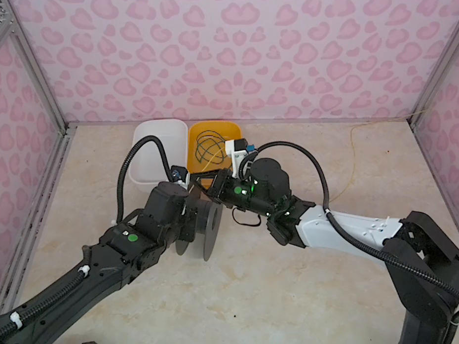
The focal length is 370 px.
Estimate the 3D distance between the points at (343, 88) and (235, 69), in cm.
35.6
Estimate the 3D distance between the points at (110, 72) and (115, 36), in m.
0.126
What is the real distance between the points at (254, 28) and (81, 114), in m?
0.640
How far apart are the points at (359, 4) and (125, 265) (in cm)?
86.1
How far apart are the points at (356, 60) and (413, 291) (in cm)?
77.3
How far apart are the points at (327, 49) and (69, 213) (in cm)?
86.6
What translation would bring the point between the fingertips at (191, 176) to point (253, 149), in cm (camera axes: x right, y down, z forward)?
13.5, -5.9, -2.7
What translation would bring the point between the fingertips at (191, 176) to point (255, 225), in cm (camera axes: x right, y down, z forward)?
13.7, 10.0, -4.4
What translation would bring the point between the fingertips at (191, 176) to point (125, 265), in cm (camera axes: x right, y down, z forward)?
-7.6, 11.3, -28.0
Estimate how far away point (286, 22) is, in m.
1.002
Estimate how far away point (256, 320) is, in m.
0.835
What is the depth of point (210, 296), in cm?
87.3
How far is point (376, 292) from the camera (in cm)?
87.6
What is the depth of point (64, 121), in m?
1.245
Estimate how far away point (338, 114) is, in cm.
125.5
